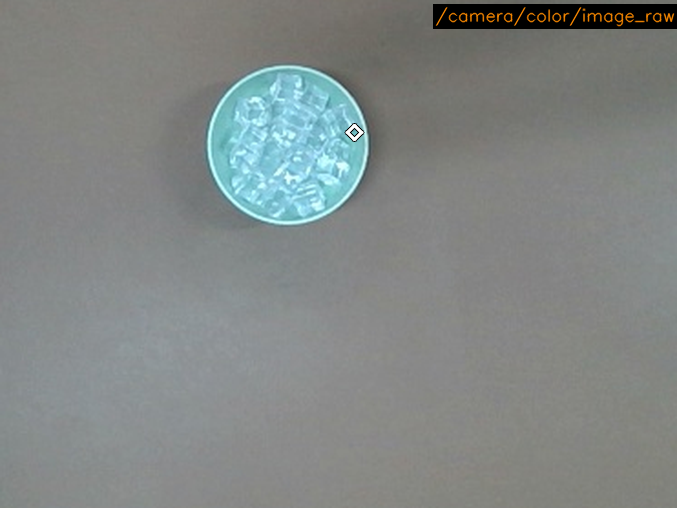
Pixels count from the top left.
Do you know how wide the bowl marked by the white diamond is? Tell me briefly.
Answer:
I'd say 13 centimetres.
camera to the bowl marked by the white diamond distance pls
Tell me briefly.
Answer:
60 centimetres from the camera.
